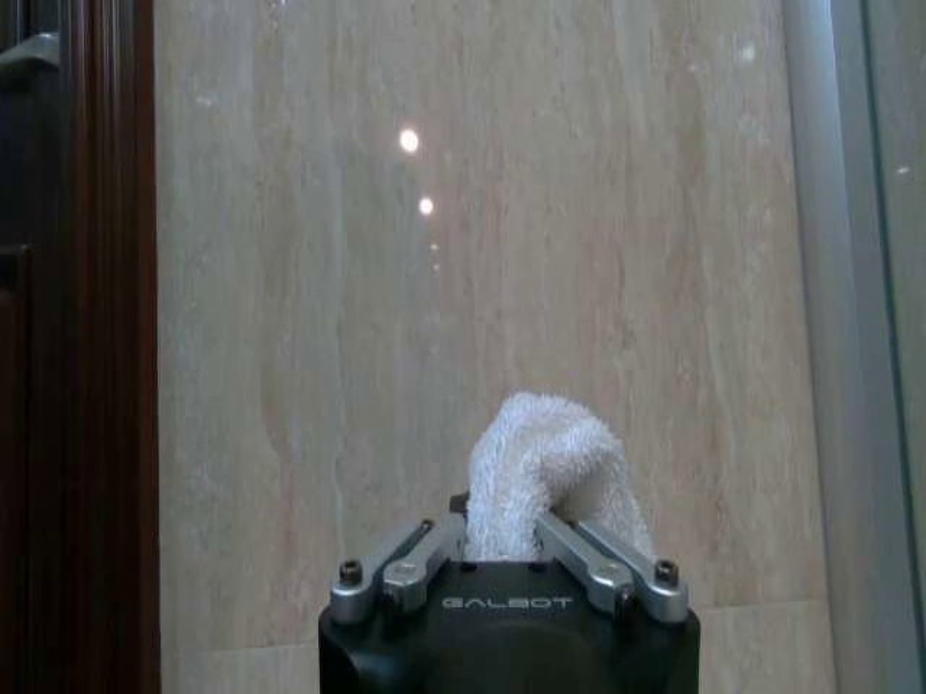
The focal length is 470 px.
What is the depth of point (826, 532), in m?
0.304
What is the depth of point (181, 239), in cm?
34.6
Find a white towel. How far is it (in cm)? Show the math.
Position in the image: (547, 454)
Edges: (470, 477), (628, 477)
Size in pixels = 628 − 470 = 158 px
Real size ≈ 6.1 cm
Distance = focal length × real size ÷ size in pixels = 470 × 6.1 ÷ 158 = 18.1 cm
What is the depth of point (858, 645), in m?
0.283
